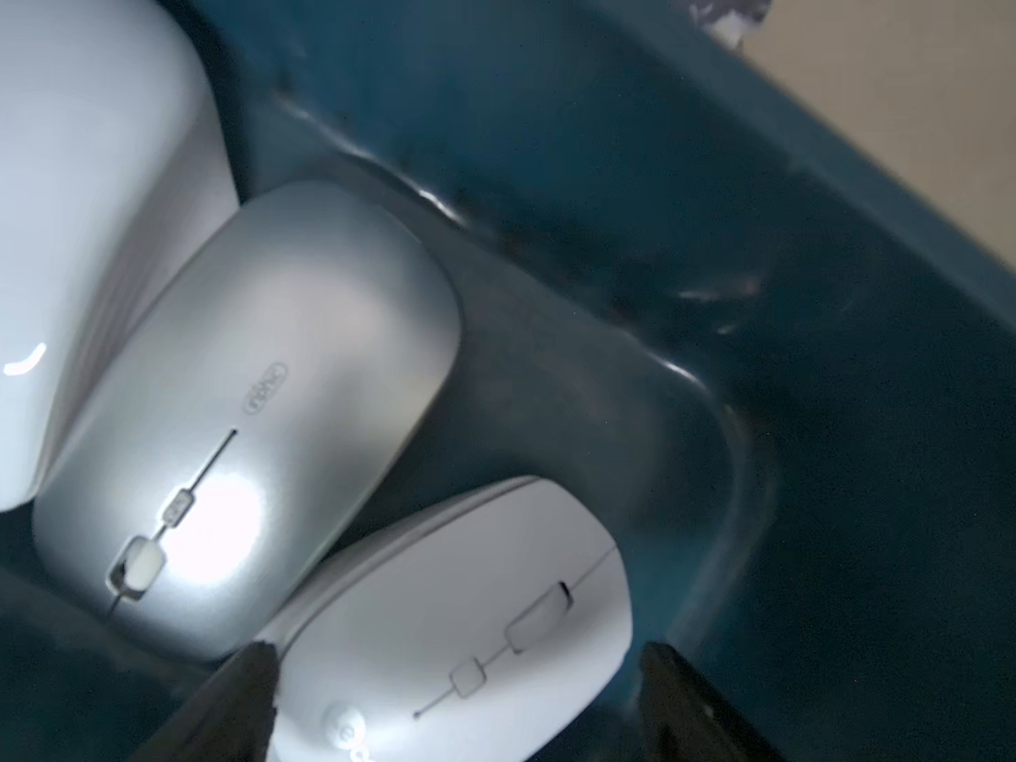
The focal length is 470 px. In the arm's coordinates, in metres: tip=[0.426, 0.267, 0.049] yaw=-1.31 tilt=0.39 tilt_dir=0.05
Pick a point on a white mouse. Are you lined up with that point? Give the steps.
White mouse: pixel (452, 639)
Spot straight below the gripper: (463, 669)
Gap right in the picture: about -0.003 m
Gap up in the picture: about 0.006 m
Picture right, in the arm's axes = (cos(yaw), sin(yaw)) = (cos(-1.31), sin(-1.31)) = (0.258, -0.966)
Picture up, in the arm's axes = (-sin(yaw), cos(yaw)) = (0.966, 0.258)
Move = gap right * picture right + gap up * picture up = -0.003 * (0.258, -0.966) + 0.006 * (0.966, 0.258) = (0.005, 0.004) m
New position = tip + move = (0.426, 0.267) + (0.005, 0.004) = (0.431, 0.271) m
Distance to move = sqrt(0.005^2 + 0.004^2) = 0.006 m
Lined up (within 0.02 m)? 0.006 < 0.02, so yes
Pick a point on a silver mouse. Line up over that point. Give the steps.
Silver mouse: pixel (250, 417)
Spot straight below the gripper: (463, 669)
Gap right in the picture: about -0.042 m
Gap up in the picture: about 0.049 m
Picture right, in the arm's axes = (cos(yaw), sin(yaw)) = (cos(-1.31), sin(-1.31)) = (0.258, -0.966)
Picture up, in the arm's axes = (-sin(yaw), cos(yaw)) = (0.966, 0.258)
Move = gap right * picture right + gap up * picture up = -0.042 * (0.258, -0.966) + 0.049 * (0.966, 0.258) = (0.036, 0.053) m
New position = tip + move = (0.426, 0.267) + (0.036, 0.053) = (0.462, 0.320) m
Distance to move = sqrt(0.036^2 + 0.053^2) = 0.064 m
Lined up to begin with (within 0.02 m)? 0.064 >= 0.02, so no
